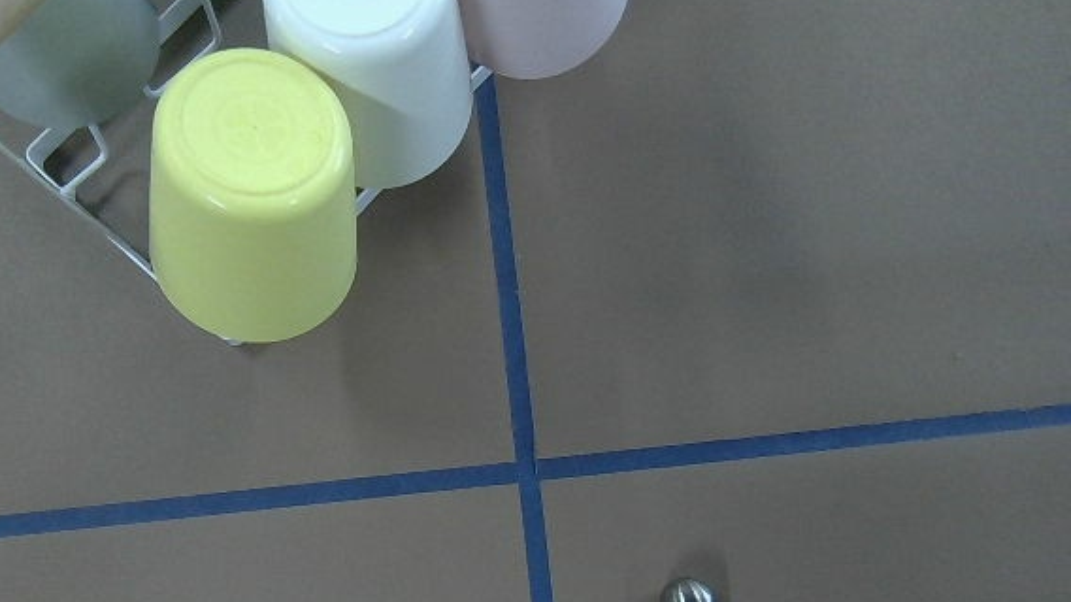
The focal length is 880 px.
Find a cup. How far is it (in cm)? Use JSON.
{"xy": [251, 172], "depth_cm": 25.2}
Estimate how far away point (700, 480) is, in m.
0.403
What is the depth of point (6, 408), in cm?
40.4
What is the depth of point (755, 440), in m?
0.405
